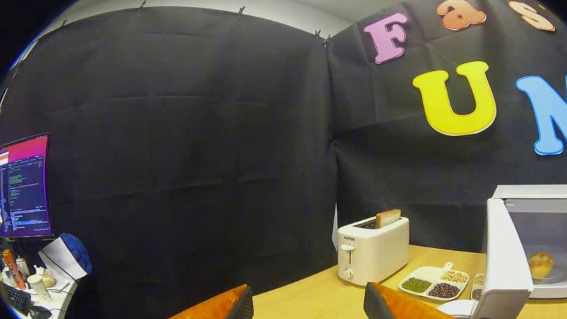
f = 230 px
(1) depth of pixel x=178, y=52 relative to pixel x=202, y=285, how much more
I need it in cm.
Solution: 10.4
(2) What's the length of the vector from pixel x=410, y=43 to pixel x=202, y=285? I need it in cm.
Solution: 139.6
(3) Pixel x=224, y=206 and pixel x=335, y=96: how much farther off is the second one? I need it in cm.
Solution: 30.4
